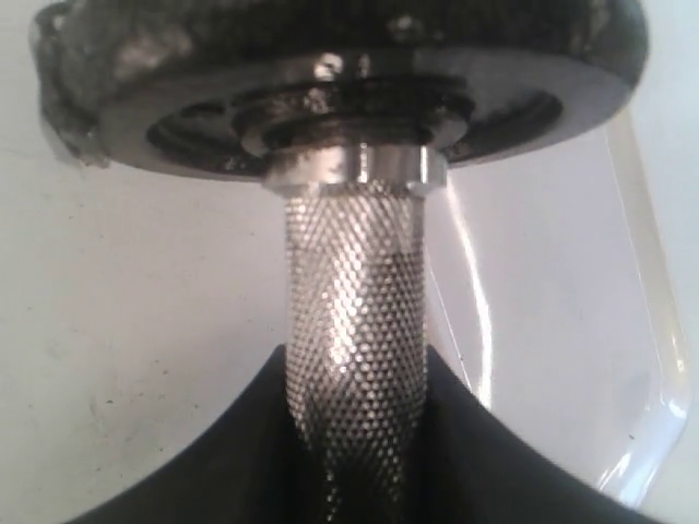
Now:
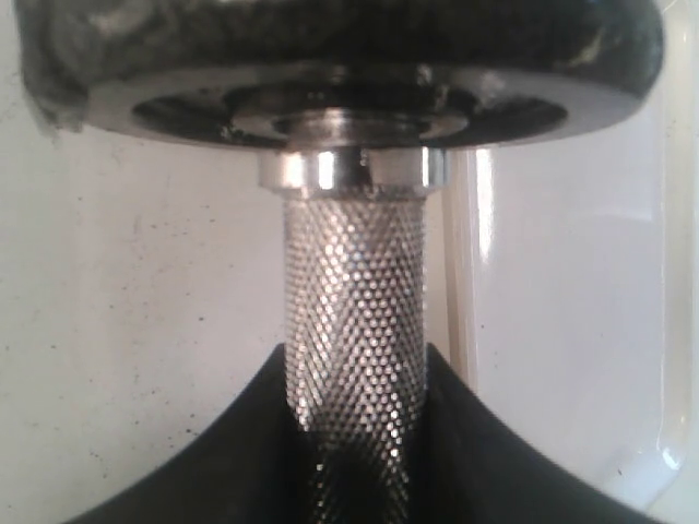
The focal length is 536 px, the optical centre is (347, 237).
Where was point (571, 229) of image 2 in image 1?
[527, 230]
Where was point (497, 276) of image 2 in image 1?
[464, 305]
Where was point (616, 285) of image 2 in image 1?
[584, 264]
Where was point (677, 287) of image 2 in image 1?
[646, 242]
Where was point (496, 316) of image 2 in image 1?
[472, 342]
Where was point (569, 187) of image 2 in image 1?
[515, 190]
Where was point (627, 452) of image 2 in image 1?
[633, 417]
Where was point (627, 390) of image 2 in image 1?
[619, 359]
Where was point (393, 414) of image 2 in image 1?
moved
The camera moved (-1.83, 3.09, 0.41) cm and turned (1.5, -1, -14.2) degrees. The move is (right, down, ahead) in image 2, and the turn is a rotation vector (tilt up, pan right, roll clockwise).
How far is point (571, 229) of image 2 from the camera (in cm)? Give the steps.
In image 1: (527, 230)
Lens distortion: small
Corrected for the turn = (527, 230) rotated by (-1.5, 1, 14.2) degrees = (532, 290)
Parallax in y = 290 - 229 = 61 px
Pixels from centre = 290 - 237 = 53 px
Depth = (focal length × move down - pixels from centre × move ahead) / parallax = (536 × 3.09 - 53 × 0.41) / 61 = (1656.24 - 21.73) / 61 = 1634.51 / 61 = 26.8 cm
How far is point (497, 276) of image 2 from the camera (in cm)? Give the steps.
In image 1: (464, 305)
Lens distortion: small
Corrected for the turn = (464, 305) rotated by (-1.5, 1, 14.2) degrees = (452, 347)
Parallax in y = 347 - 276 = 71 px
Pixels from centre = 347 - 237 = 110 px
Depth = (focal length × move down - pixels from centre × move ahead) / parallax = (536 × 3.09 - 110 × 0.41) / 71 = (1656.24 - 45.1) / 71 = 1611.14 / 71 = 22.7 cm
